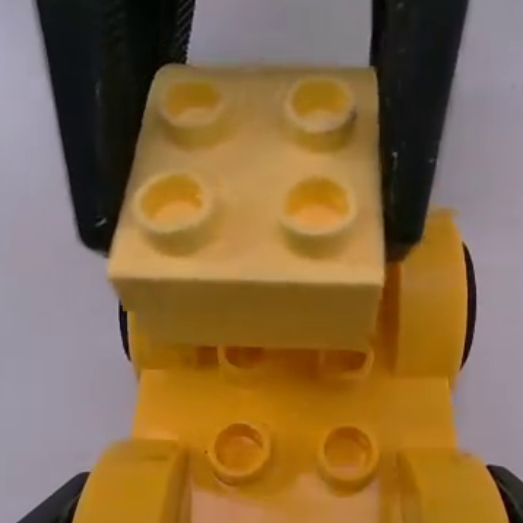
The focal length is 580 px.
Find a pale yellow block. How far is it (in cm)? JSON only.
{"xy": [249, 237], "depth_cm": 6.8}
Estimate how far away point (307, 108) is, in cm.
7.6
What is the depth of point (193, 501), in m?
0.084
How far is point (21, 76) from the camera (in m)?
0.176
